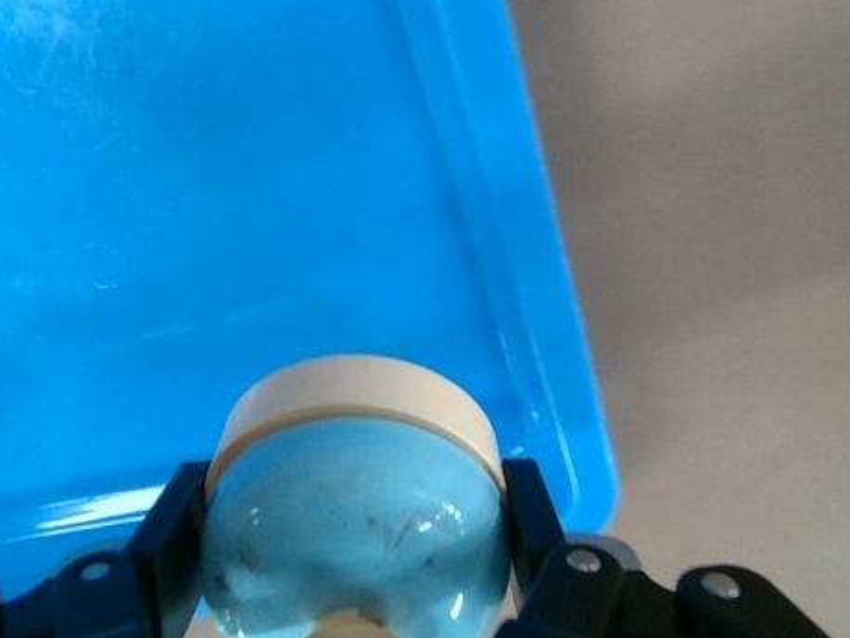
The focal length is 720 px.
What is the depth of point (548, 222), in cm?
17.1
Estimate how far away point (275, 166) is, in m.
0.20
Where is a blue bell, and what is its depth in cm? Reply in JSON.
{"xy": [354, 522], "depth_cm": 11.4}
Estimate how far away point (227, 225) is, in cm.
21.0
